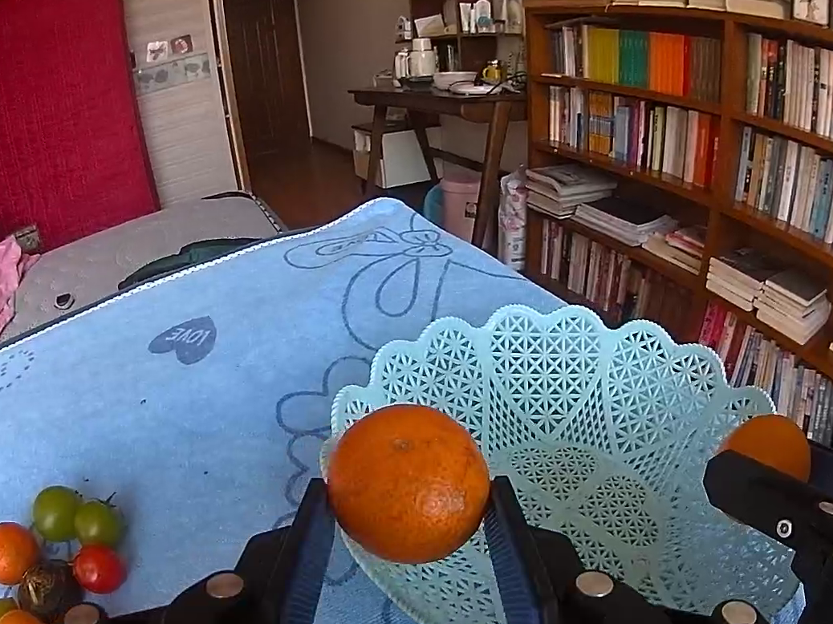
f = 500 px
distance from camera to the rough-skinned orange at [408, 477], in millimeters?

105 mm.

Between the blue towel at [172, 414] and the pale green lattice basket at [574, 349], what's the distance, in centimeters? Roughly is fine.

27 cm.

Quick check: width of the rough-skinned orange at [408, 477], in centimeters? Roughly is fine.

4 cm.

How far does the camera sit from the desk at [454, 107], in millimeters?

1634 mm.

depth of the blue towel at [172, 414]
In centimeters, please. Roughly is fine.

32 cm.

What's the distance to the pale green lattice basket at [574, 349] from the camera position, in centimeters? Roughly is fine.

28 cm.

